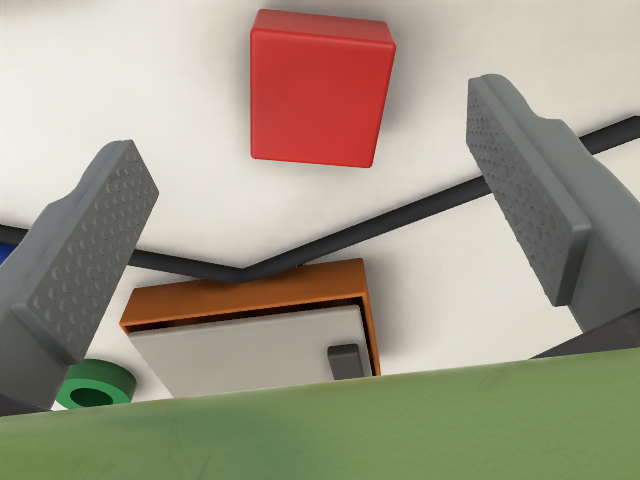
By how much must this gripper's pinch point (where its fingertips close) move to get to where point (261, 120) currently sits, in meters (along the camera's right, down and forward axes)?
(-0.016, -0.013, 0.024)

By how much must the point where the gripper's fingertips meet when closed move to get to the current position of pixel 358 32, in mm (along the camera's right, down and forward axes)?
(20, -41, 12)

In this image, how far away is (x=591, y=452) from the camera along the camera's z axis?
3.9 centimetres

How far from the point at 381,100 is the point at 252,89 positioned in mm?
47

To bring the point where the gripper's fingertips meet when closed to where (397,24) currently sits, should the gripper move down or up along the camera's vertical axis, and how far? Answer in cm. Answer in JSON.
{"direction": "up", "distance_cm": 5.2}

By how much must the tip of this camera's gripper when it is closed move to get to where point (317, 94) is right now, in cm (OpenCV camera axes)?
(0.5, -2.1, 1.8)

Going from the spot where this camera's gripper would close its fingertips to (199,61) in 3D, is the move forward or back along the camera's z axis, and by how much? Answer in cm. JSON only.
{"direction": "forward", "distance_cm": 3.7}

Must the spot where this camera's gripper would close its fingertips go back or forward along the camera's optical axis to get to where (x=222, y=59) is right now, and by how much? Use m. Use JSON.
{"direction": "forward", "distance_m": 0.037}

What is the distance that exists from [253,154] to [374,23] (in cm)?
6.7

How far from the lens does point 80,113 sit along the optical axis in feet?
0.637

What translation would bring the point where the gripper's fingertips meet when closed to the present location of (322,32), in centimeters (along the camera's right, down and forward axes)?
(0.7, -3.9, 0.8)

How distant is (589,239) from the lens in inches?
3.10

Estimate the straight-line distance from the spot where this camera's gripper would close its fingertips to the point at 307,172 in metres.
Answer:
0.072

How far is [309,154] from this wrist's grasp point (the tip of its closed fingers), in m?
0.034

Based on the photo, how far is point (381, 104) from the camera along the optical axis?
0.163 m

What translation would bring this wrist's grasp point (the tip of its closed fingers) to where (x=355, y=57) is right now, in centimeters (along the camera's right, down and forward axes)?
(1.9, -3.1, 0.9)

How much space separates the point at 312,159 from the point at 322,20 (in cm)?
5.1

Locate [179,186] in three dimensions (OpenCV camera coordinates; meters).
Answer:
(-0.070, -0.027, 0.220)

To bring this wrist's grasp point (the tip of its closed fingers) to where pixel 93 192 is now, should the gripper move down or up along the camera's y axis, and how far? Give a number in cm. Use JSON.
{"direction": "down", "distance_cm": 1.9}

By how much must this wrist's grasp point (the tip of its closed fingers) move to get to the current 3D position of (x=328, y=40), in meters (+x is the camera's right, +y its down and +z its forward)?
(0.009, -0.035, 0.006)
